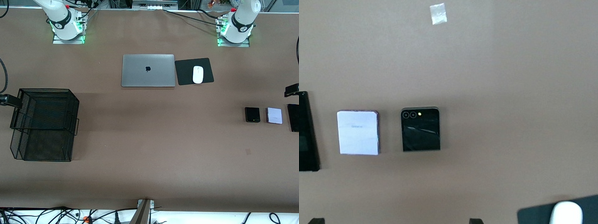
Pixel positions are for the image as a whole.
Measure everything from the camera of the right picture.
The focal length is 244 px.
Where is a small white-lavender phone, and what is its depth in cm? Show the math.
Pixel: (358, 132)
Edges: (358, 110), (358, 154)
Apparent size = 154 - 110 = 44 px
Physical size ≈ 8.5 cm
Distance = focal length * physical size / apparent size = 244 * 8.5 / 44 = 47.1 cm
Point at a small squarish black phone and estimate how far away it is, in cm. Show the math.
Pixel: (422, 130)
Edges: (419, 108), (421, 150)
Apparent size = sqrt((421 - 419)^2 + (150 - 108)^2) = 42 px
Physical size ≈ 8.3 cm
Distance = focal length * physical size / apparent size = 244 * 8.3 / 42 = 48.2 cm
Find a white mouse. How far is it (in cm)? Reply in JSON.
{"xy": [565, 223], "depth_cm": 50.7}
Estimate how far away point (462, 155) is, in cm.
48.2
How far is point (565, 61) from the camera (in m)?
0.427
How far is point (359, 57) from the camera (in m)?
0.428
